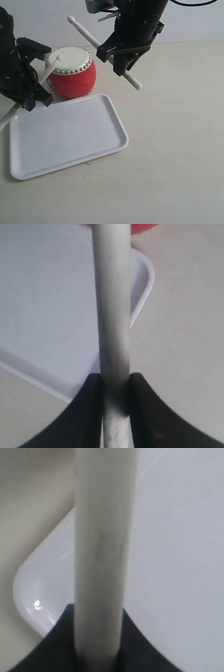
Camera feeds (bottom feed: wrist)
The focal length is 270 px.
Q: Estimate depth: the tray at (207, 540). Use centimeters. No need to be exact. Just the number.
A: 19
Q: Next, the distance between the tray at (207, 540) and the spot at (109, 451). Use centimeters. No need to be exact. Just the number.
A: 14
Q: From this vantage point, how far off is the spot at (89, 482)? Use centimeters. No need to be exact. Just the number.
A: 6
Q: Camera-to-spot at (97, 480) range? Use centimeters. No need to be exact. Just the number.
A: 6
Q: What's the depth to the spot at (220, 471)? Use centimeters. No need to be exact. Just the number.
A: 18
